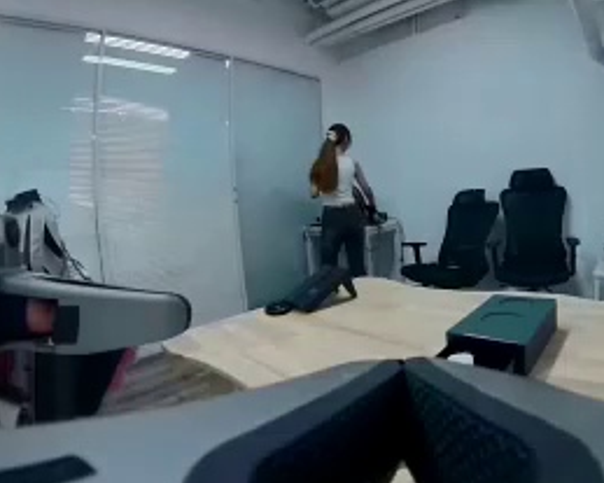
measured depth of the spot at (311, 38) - 10.8 feet
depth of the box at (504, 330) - 1.8 feet
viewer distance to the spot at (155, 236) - 9.4 feet
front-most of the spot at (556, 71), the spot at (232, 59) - the spot at (556, 71)
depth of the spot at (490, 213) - 8.1 feet
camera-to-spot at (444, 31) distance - 8.8 feet
